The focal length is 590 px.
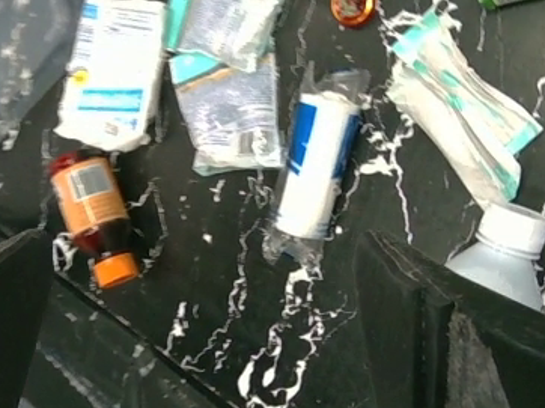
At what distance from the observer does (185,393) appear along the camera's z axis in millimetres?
431

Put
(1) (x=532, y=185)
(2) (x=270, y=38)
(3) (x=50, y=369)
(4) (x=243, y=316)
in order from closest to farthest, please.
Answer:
(1) (x=532, y=185) → (2) (x=270, y=38) → (4) (x=243, y=316) → (3) (x=50, y=369)

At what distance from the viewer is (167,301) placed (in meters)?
0.43

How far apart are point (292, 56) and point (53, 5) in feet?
0.75

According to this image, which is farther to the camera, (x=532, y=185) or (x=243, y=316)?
(x=243, y=316)

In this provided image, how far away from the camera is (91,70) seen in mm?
436

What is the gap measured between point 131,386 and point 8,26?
326 mm

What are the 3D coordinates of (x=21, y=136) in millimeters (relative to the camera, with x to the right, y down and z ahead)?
(-222, -60, 508)

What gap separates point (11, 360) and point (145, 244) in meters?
0.33

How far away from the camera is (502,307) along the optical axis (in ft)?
0.31

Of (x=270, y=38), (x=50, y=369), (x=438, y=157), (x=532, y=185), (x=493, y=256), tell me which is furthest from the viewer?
(x=50, y=369)

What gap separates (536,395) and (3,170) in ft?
1.75

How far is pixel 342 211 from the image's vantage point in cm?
35.7

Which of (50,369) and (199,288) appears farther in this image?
(50,369)

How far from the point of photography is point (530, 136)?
29.6 cm

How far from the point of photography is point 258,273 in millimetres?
390

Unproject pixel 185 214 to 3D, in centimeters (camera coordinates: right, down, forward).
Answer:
(-6.2, 0.7, 41.7)

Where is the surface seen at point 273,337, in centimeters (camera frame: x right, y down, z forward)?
(0.0, 8.6, 38.7)

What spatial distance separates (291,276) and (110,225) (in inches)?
5.32

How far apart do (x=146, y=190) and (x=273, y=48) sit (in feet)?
0.47

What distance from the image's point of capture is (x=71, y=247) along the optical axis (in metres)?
0.48

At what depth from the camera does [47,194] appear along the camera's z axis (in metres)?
0.49

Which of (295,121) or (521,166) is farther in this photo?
(295,121)
